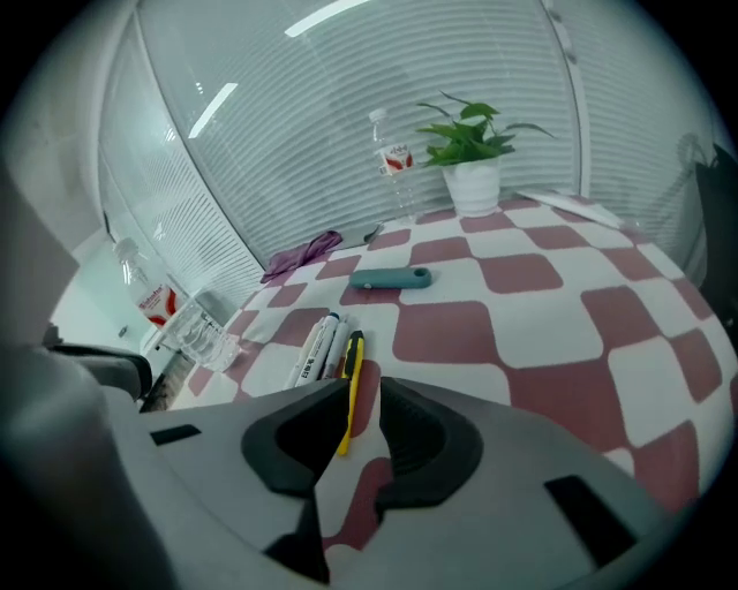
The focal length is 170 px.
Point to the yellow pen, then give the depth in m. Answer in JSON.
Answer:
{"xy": [352, 367], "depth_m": 0.138}

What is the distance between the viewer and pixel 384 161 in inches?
10.81

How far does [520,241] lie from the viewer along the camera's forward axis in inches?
7.25

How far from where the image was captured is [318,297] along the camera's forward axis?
0.262 m

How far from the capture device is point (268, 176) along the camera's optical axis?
0.427 meters

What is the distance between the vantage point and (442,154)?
207 mm

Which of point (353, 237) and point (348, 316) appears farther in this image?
point (353, 237)

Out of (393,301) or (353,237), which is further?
(353,237)

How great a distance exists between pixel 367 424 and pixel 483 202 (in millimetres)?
347

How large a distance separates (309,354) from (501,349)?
0.165m

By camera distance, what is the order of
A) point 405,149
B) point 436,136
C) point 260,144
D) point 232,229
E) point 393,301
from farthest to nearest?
point 232,229 → point 260,144 → point 436,136 → point 405,149 → point 393,301

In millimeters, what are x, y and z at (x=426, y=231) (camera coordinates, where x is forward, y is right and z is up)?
(300, 108, 111)

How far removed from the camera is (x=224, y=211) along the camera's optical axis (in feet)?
1.672

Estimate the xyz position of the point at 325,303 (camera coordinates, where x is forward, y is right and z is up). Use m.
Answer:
(0.243, -0.059, -0.017)

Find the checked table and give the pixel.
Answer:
(554, 311)

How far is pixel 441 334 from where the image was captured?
0.141 metres

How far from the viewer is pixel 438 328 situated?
0.146 m

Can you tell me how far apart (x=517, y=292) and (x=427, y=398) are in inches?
5.55

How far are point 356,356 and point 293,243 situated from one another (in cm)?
55.0
